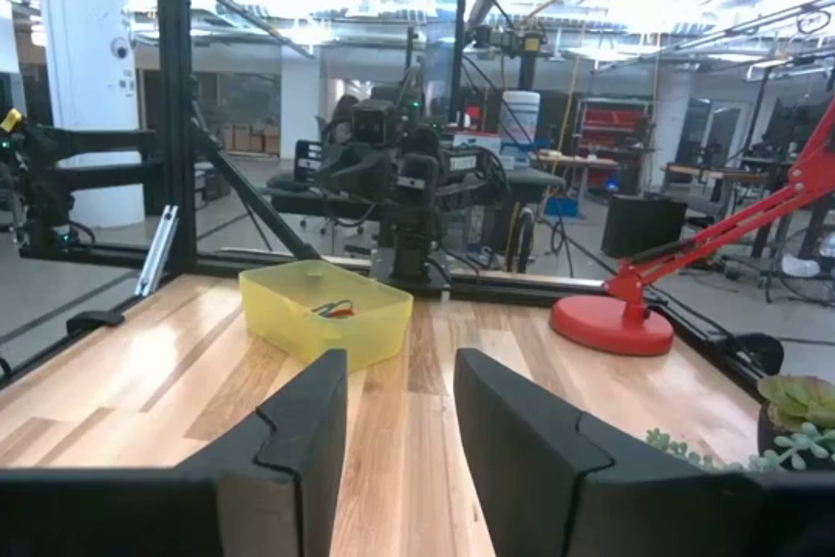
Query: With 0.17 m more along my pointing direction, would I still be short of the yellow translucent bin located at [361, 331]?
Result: yes
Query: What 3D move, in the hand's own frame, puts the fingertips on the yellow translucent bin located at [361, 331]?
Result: 0.006 m to the left, 0.170 m down and 0.361 m forward
